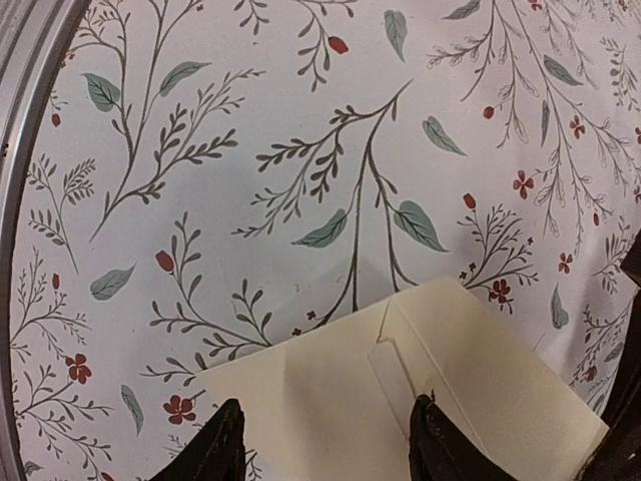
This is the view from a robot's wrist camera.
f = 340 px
Question: Along the approach direction, how far must the gripper still advance to reach the envelope at (326, 396)? I need it in centimetres. Round it.
Answer: about 5 centimeters

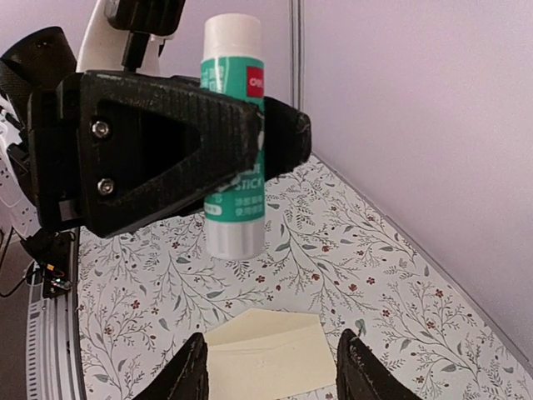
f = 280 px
Question: Along the approach direction, how far must the gripper still advance to reach the envelope at (267, 354)? I need it in centimetres. Round it.
Answer: about 20 centimeters

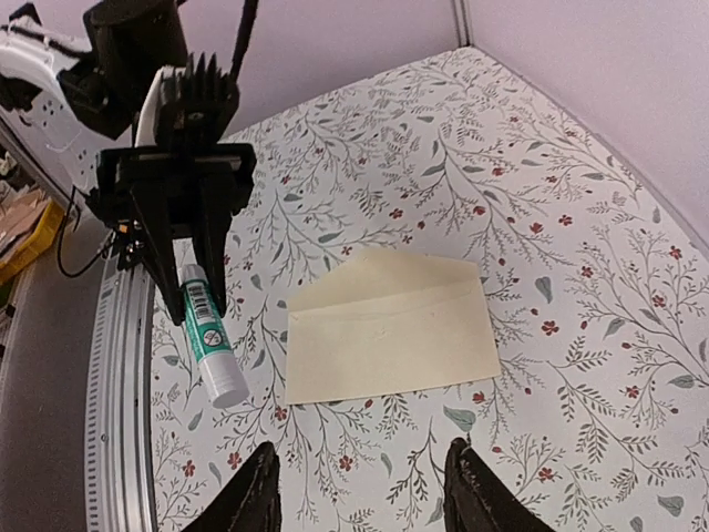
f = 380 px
Question: Along the approach direction, how far must the gripper still advance to reach the glue stick at (223, 377)? I need it in centimetres. Round it.
Answer: about 6 centimeters

